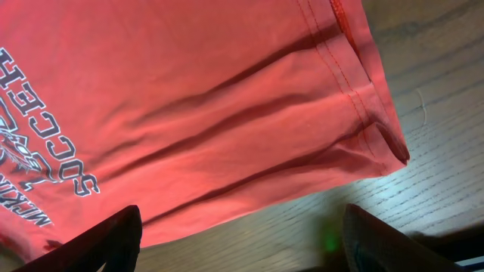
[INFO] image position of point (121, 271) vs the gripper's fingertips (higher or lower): Lower.
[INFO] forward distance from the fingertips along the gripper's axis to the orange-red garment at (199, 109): 15.1 centimeters.
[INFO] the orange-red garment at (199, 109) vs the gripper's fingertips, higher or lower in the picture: Higher.
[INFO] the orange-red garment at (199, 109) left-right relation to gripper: Left.
